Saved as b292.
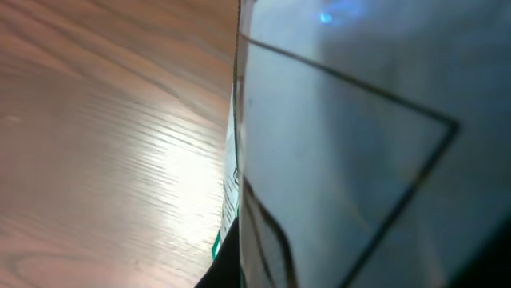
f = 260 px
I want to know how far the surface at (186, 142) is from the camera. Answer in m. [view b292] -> 0.202
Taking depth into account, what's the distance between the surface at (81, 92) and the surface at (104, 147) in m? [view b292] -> 0.046
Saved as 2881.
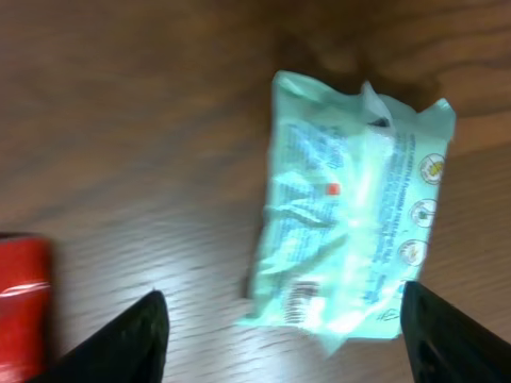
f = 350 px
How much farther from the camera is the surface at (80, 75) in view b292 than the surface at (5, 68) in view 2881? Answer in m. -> 0.035
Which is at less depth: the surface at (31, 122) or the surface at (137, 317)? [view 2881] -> surface at (137, 317)
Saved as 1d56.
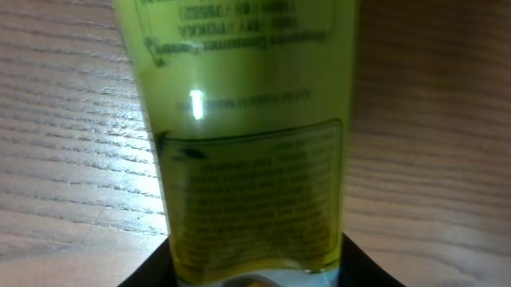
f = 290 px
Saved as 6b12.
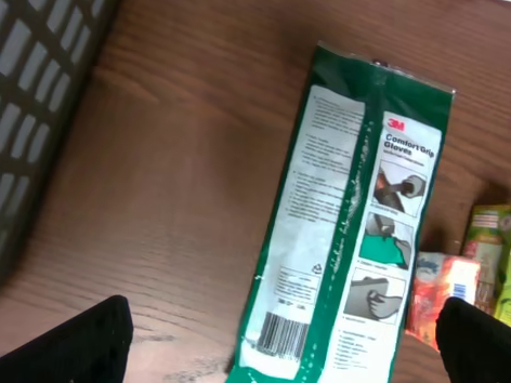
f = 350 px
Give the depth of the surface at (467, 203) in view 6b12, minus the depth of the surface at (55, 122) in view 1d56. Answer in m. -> 0.219
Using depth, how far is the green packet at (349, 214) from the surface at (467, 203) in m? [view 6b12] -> 0.125
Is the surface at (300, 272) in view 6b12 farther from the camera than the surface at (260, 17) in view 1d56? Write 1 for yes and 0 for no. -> 1
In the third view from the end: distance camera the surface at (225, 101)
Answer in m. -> 0.160
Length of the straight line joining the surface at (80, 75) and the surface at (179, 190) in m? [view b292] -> 0.115
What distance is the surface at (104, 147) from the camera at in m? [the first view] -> 0.210
